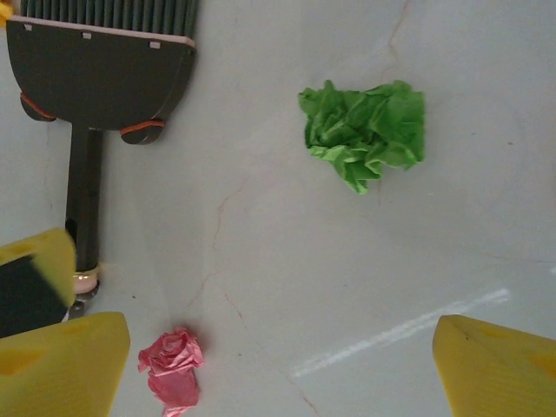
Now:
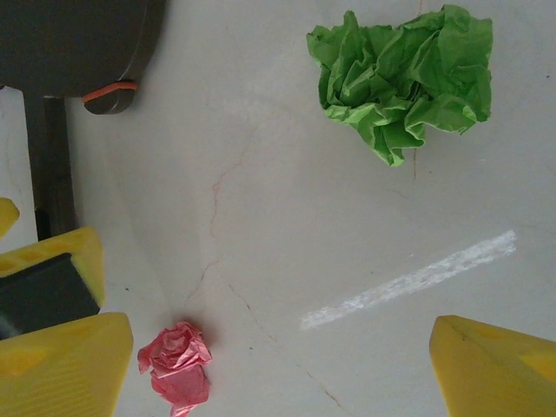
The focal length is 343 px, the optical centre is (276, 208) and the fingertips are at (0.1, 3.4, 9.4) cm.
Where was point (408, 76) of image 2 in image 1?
[368, 127]
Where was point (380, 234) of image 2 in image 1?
[353, 251]
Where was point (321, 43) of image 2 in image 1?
[308, 100]
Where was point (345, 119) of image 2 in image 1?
[323, 156]
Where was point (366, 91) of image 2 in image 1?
[339, 137]
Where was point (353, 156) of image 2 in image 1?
[331, 187]
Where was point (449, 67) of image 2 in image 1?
[397, 122]
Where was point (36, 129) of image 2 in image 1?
[78, 154]
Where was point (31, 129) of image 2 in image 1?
[74, 153]
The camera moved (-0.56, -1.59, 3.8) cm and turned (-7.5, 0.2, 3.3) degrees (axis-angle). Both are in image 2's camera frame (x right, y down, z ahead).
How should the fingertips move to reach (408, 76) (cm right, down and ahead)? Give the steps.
In image 1: (368, 127)
Lens distortion: small
Corrected for the turn = (368, 127) rotated by (7.5, -0.2, -3.3) degrees = (364, 72)
Disparity in x = 364 − 408 = -44 px
Pixels from centre = 364 − 276 = 88 px
Depth = (focal length × move right − pixels from centre × move ahead) / disparity = (343 × (-0.56) − 88 × 3.8) / (-44) = (-192.08 − 334.4) / (-44) = -526.48 / (-44) = 12.0 cm
Right of the camera = (x − centre x) × depth / focal length = (408 − 276) × 12.0 / 343 = 4.6 cm
Down from the camera = (y − centre y) × depth / focal length = (76 − 208) × 12.0 / 343 = -4.6 cm
From the fingertips = (right, down, depth) − fingertips = (4.6, -4.6, 12.0) − (0.1, 3.4, 9.4) = (4.5, -8.0, 2.6) cm
Would closing now pinch that exact spot? no
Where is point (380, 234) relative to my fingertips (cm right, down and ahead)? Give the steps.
In image 1: (353, 251)
Lens distortion: small
Corrected for the turn = (353, 251) rotated by (7.5, -0.2, -3.3) degrees = (352, 201)
Disparity in y = 201 − 234 = -33 px
Pixels from centre = 201 − 208 = -7 px
Depth = (focal length × move down − pixels from centre × move ahead) / disparity = (343 × (-1.59) − (-7) × 3.8) / (-33) = (-545.37 − (-26.6)) / (-33) = -518.77 / (-33) = 15.7 cm
Right of the camera = (x − centre x) × depth / focal length = (380 − 276) × 15.7 / 343 = 4.8 cm
Down from the camera = (y − centre y) × depth / focal length = (234 − 208) × 15.7 / 343 = 1.2 cm
From the fingertips = (right, down, depth) − fingertips = (4.8, 1.2, 15.7) − (0.1, 3.4, 9.4) = (4.7, -2.2, 6.3) cm
Would closing now pinch that exact spot? no
